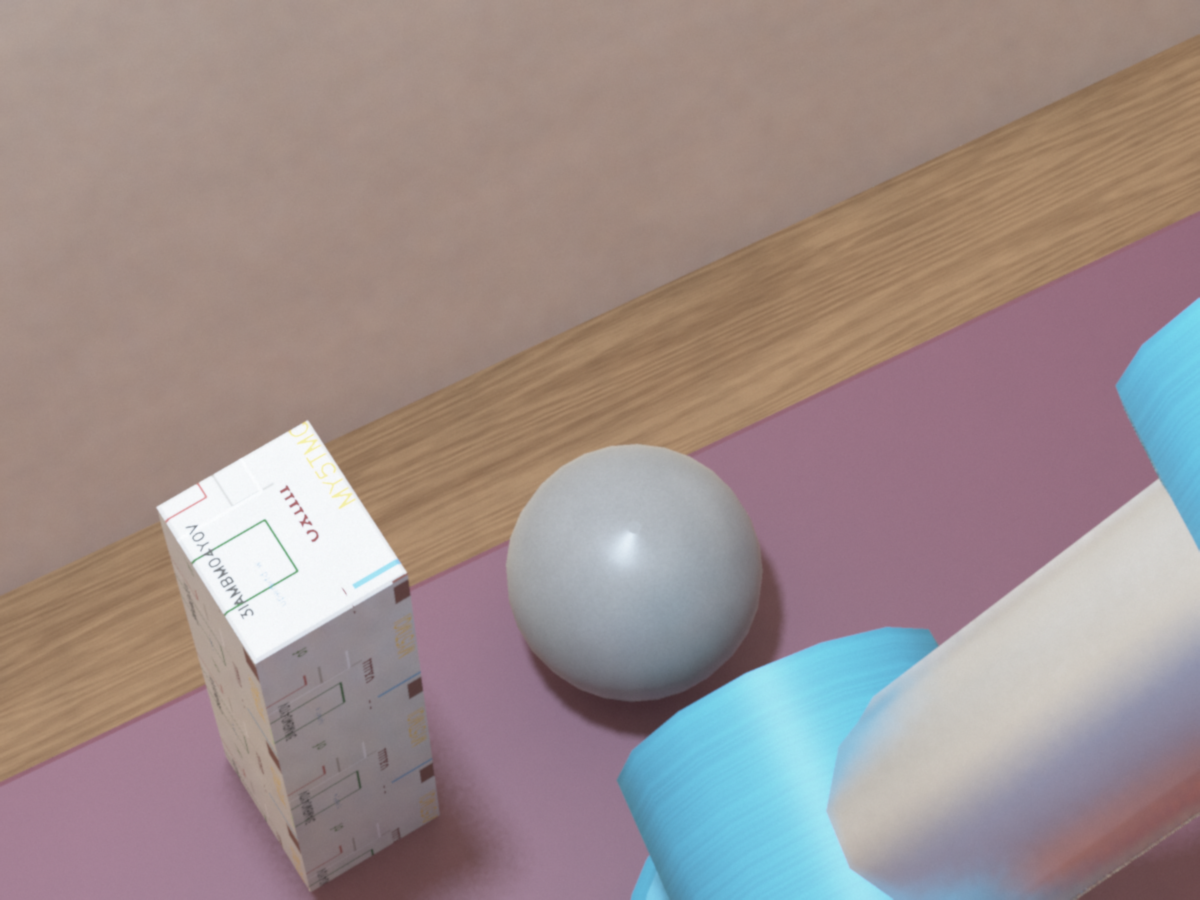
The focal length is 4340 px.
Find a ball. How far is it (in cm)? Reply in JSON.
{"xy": [634, 572], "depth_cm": 109.5}
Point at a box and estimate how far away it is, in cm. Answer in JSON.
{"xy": [306, 652], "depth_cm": 97.3}
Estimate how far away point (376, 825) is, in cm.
111.4
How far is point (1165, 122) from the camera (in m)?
2.009
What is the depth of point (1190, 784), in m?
0.944
